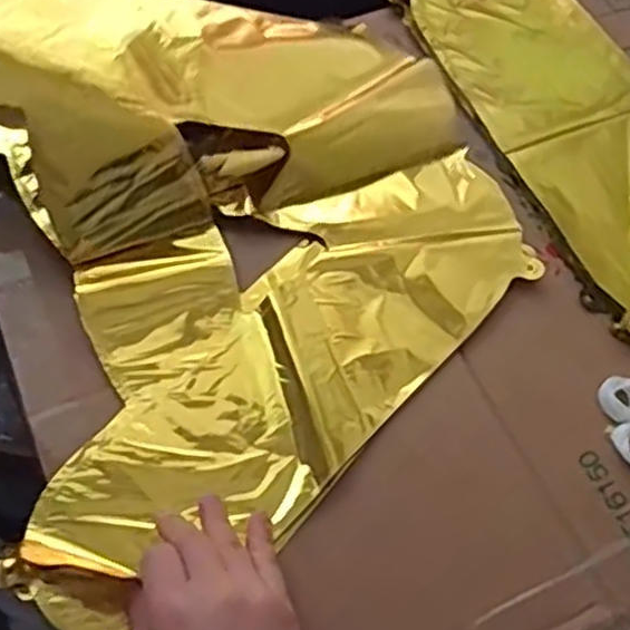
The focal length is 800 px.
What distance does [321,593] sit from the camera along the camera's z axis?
0.424m

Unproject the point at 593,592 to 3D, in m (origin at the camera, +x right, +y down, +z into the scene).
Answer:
(0.147, 0.146, 0.435)

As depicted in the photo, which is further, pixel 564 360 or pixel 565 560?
pixel 564 360

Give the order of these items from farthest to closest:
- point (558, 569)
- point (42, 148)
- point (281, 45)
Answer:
point (281, 45), point (42, 148), point (558, 569)

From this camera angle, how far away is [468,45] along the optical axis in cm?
62.5

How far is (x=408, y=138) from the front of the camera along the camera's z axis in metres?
0.553

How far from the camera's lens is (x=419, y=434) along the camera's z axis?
46.9 cm

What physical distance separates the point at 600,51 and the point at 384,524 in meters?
0.417

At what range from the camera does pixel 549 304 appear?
0.518 meters

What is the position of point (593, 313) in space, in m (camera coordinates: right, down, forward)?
(0.178, -0.001, 0.519)

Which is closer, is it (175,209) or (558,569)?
(558,569)

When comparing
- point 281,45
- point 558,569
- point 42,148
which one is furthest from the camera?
point 281,45

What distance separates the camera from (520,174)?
1.850 feet

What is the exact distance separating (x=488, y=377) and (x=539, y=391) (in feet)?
0.101

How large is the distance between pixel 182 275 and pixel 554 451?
247 mm

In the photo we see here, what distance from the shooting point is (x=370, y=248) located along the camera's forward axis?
0.523 meters

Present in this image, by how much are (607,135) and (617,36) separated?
0.133 metres

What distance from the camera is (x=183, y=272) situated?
503 mm

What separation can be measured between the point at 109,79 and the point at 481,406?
1.000ft

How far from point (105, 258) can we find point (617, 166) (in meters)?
0.358

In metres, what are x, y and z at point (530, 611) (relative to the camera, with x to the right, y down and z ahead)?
(0.111, 0.153, 0.427)

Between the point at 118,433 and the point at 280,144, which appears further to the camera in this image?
the point at 280,144

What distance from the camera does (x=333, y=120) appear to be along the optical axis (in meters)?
0.532
